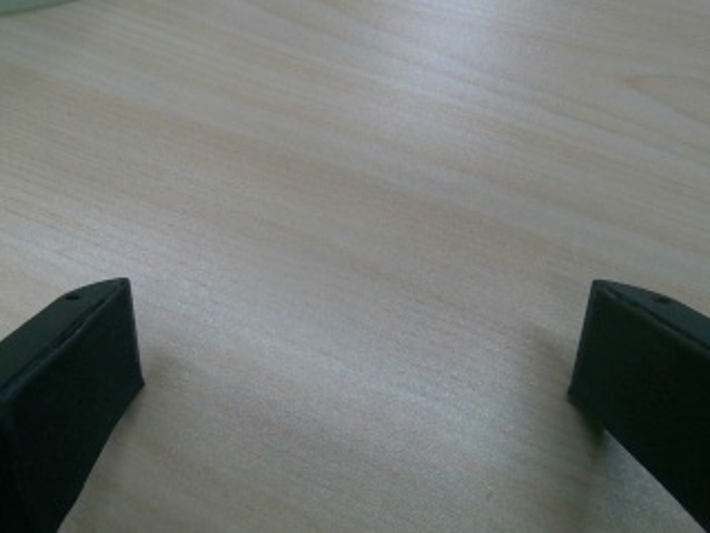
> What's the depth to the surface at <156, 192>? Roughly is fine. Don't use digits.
twelve centimetres
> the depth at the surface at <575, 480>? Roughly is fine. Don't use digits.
ten centimetres
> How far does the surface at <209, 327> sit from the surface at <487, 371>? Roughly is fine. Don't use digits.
six centimetres
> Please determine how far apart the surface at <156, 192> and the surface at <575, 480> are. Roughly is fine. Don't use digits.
eleven centimetres
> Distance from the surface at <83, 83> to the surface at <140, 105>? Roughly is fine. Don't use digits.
two centimetres
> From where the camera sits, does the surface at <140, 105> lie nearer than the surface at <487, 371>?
no
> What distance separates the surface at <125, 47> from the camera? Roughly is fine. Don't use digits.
fourteen centimetres
